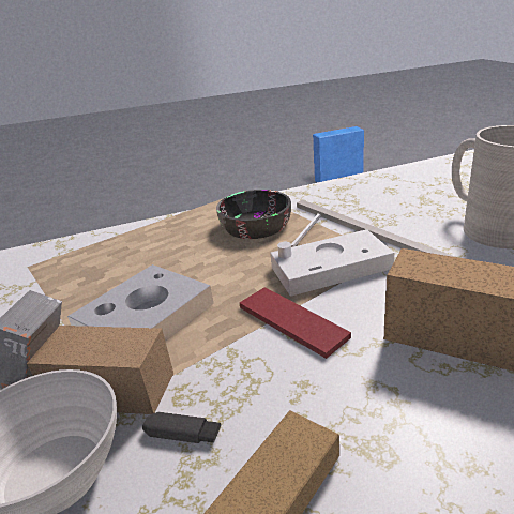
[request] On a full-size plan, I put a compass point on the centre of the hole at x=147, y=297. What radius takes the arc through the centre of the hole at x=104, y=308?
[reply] 4 centimetres.
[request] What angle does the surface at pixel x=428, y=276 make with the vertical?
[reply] 89°.
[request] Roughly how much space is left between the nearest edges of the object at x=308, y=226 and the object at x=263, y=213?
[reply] 2 centimetres.
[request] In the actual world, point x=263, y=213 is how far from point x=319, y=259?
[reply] 17 centimetres.
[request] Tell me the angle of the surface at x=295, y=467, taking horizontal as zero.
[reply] 0°.
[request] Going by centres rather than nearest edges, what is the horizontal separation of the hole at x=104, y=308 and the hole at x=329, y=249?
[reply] 22 centimetres.
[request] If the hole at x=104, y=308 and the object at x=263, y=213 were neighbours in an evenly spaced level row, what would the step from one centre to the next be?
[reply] 23 centimetres.
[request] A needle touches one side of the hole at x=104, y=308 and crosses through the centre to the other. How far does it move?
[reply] 2 centimetres.
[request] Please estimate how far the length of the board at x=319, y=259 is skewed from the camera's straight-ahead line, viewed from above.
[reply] 77°.
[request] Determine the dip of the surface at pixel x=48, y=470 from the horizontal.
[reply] 0°.
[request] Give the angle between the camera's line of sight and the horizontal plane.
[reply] 30°.
